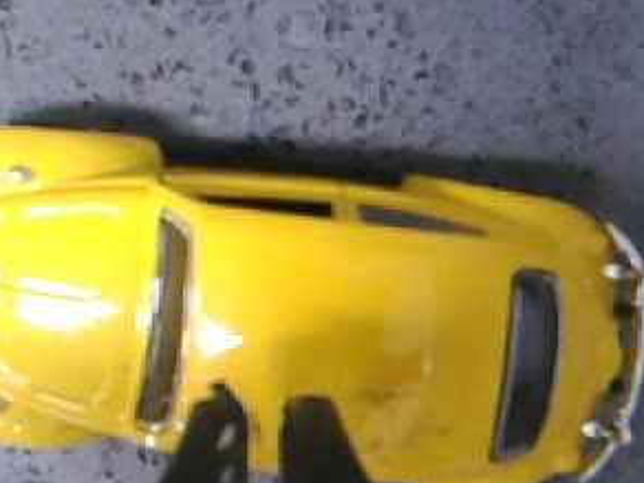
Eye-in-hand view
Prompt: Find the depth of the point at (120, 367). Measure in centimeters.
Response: 14.7 cm.

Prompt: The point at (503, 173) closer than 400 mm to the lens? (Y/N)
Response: Y.

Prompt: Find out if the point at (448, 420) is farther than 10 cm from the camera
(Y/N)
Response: Y.

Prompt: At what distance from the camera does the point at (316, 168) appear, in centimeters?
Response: 17.7 cm.

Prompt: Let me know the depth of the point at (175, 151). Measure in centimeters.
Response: 17.5 cm.

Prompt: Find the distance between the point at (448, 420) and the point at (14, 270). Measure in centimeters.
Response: 6.3 cm.

